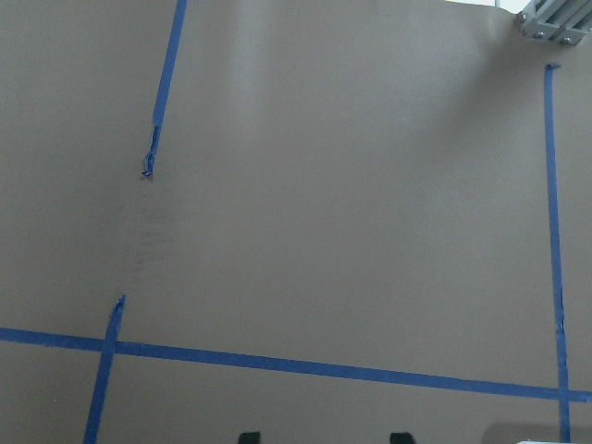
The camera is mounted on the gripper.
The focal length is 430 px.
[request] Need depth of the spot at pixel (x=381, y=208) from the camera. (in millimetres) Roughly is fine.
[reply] 411
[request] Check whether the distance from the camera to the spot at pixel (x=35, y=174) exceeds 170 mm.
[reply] Yes.
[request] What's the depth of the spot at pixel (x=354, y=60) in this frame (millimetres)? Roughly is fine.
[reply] 445
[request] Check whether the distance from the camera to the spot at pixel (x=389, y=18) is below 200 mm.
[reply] No.
